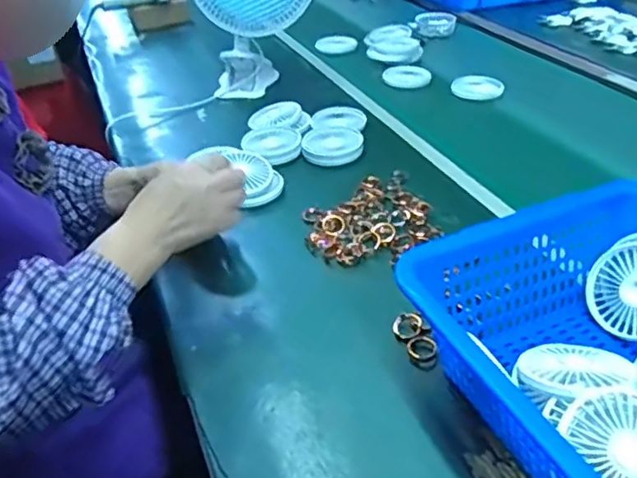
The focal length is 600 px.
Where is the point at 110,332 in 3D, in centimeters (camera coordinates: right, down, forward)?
(-18.2, 8.2, 52.9)

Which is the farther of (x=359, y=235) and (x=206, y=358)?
(x=359, y=235)

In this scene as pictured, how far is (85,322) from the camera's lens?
0.51m

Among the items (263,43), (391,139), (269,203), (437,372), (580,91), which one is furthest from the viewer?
(263,43)

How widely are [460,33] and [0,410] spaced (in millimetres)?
1136

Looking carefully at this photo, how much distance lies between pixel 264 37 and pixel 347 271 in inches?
24.64

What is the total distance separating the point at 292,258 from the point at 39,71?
1493mm

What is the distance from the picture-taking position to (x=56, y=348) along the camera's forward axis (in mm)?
497

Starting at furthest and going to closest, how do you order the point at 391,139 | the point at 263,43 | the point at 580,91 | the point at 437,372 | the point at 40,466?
the point at 263,43 > the point at 580,91 > the point at 391,139 > the point at 40,466 > the point at 437,372

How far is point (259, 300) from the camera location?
0.68m

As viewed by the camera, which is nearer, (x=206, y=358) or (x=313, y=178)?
(x=206, y=358)

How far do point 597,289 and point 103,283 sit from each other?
1.509ft

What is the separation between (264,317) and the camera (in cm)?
65.5

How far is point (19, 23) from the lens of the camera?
2.145 feet

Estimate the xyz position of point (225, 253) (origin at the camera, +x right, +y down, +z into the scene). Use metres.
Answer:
(-0.114, 0.018, 0.739)

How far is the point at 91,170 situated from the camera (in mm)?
807

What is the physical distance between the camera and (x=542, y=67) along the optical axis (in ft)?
3.60

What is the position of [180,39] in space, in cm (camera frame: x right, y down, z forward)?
(-32.6, -46.8, 142.2)

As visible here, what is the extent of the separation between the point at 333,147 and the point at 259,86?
30.3 centimetres

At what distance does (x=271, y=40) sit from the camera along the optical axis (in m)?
1.15

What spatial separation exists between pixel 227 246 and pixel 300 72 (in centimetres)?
52.6

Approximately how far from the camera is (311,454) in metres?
0.50

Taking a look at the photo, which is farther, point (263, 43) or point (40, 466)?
point (263, 43)
